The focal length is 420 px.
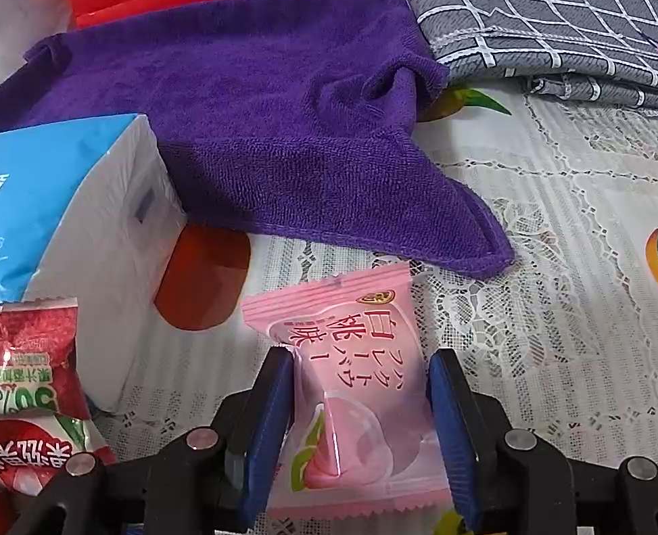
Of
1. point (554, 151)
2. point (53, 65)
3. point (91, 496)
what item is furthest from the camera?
point (53, 65)

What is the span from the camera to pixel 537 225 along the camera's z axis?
0.156 m

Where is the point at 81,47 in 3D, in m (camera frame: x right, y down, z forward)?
(-0.237, -0.201, 0.301)

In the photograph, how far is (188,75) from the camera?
10.15 inches

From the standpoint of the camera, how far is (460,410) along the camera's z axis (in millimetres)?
82

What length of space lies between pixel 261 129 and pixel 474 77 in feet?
0.400

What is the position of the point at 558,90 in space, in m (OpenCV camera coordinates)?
(0.138, -0.108, 0.209)

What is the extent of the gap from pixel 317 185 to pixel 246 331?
0.056m

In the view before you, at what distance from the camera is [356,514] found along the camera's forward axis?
0.097 meters

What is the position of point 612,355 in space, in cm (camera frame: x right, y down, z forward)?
(9.7, 3.1, 11.8)

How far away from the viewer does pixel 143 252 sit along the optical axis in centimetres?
13.9

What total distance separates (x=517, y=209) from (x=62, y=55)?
15.70 inches

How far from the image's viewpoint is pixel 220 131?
204 mm

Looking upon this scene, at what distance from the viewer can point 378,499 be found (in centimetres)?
9.4

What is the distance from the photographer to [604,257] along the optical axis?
0.143m

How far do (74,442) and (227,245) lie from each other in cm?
9.6

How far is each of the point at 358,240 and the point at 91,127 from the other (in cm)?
10.6

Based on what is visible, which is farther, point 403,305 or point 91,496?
point 403,305

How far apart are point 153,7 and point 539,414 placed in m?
0.393

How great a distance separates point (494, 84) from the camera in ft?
0.721

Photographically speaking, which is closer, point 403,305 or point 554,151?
point 403,305

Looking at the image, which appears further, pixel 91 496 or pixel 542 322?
pixel 542 322

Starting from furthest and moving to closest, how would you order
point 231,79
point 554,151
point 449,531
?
point 231,79
point 554,151
point 449,531
